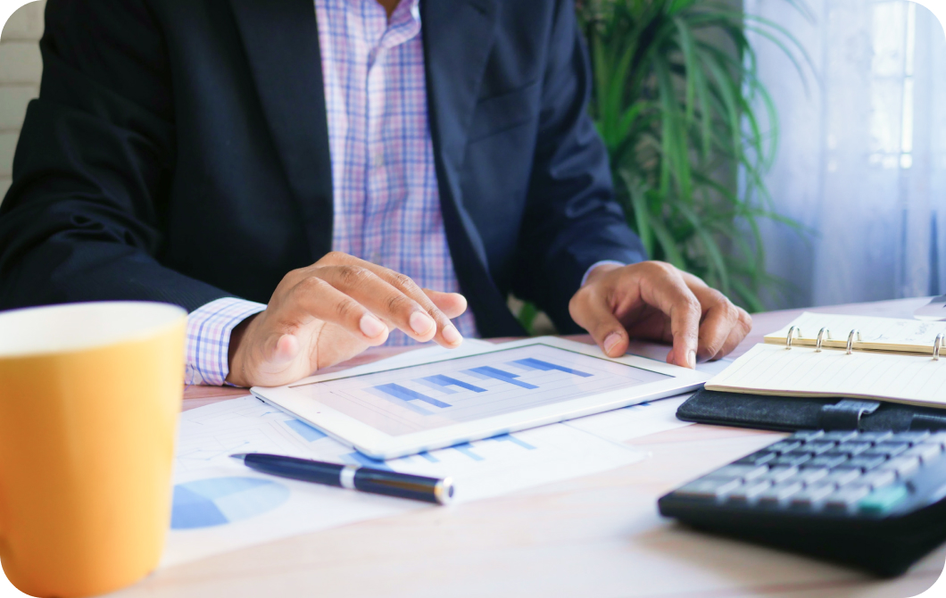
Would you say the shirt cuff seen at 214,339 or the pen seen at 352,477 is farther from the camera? It's the shirt cuff.
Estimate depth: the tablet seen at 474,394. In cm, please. Approximately 62.2 centimeters.
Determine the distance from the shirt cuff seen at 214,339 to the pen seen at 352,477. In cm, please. About 27.1 centimeters.
